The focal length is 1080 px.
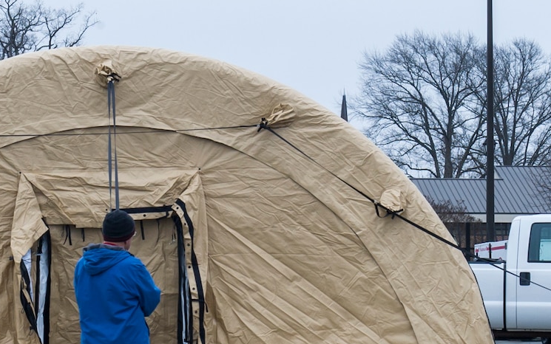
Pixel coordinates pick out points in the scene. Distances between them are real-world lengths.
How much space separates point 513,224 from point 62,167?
27.8ft

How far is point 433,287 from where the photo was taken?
31.5 ft

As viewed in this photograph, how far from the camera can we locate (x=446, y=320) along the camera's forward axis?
956 centimetres

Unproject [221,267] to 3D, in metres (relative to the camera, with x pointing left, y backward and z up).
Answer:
(0.48, -9.62, -0.85)

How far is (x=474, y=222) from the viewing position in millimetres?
34104

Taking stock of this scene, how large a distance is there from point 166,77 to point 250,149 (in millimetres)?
987

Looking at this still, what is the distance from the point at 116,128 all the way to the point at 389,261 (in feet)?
8.77

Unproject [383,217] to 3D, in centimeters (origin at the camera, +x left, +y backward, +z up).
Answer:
(-93, -962, -40)

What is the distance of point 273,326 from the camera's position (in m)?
9.64

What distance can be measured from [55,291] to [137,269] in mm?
2834

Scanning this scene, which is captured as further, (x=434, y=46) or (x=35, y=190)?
(x=434, y=46)

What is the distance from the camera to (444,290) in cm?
961

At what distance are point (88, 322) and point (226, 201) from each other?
290 cm

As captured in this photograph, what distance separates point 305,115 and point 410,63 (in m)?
47.2

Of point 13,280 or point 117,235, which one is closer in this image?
point 117,235

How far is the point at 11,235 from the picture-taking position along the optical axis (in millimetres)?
9228

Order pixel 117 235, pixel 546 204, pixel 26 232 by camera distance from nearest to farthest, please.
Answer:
pixel 117 235 < pixel 26 232 < pixel 546 204

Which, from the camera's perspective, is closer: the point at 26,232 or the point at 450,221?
the point at 26,232

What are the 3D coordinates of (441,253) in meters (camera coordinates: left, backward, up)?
(-1.43, -9.65, -0.71)

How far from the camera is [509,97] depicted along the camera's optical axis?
56.2m

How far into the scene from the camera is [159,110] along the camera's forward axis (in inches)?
378

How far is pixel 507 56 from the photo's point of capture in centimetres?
5640

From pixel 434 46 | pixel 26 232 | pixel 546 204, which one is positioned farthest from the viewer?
pixel 434 46
